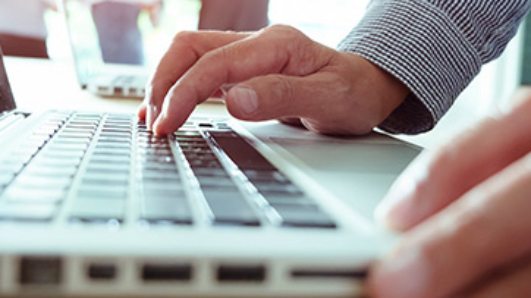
Query: Roughly how long would you say the keyboard key at (304, 216) is in centimeters? Just the number.
Result: 1.8
Query: As seen in the photo, which lies farther from the camera: the keyboard key at (304, 216) or the laptop at (101, 24)?
Result: laptop
Query: The laptop keyboard at (135, 178) — depth in centimeters? Just the number.
Result: 20.6
